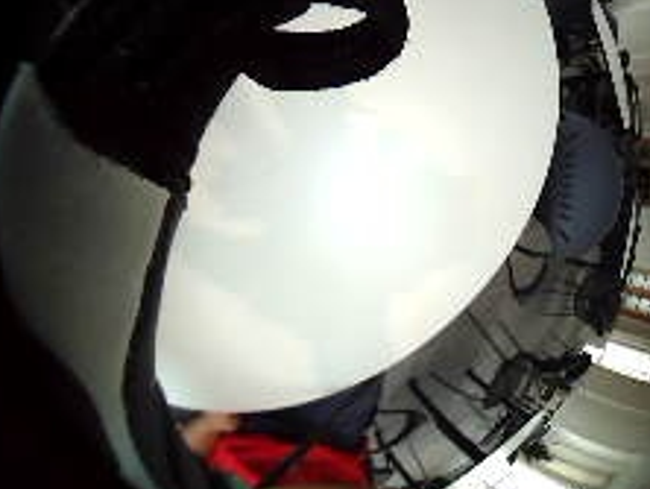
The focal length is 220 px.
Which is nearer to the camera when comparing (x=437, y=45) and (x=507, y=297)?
(x=437, y=45)

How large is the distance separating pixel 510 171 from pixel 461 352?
1.876 m

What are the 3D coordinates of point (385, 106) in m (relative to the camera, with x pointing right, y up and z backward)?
(0.048, 0.122, -0.167)

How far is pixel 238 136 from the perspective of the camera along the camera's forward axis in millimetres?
160

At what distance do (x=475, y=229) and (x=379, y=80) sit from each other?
0.171 meters

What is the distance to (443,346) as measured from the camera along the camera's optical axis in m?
1.484

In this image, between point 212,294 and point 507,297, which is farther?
point 507,297

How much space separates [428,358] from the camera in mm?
1501

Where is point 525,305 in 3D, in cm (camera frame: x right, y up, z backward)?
(186.2, -69.7, -155.0)

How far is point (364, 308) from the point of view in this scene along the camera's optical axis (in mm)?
173

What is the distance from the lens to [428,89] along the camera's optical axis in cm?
16.5

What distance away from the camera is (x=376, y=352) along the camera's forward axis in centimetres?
17.8

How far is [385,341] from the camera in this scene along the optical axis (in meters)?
0.179

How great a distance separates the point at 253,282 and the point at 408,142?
16.9cm

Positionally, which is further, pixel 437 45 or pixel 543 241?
pixel 543 241

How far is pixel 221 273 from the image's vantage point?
158 mm

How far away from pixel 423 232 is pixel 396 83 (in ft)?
0.481

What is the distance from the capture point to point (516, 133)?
0.162 meters

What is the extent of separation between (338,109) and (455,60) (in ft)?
0.477

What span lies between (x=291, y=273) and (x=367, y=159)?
10.7 centimetres

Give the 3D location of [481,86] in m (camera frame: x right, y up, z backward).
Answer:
(0.156, 0.165, -0.153)
